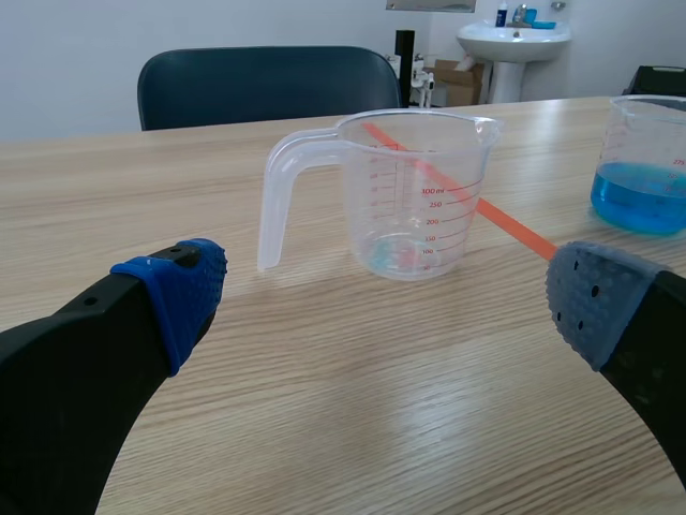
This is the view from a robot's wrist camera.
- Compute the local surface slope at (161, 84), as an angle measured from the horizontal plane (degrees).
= 63
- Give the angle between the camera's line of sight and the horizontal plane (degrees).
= 32
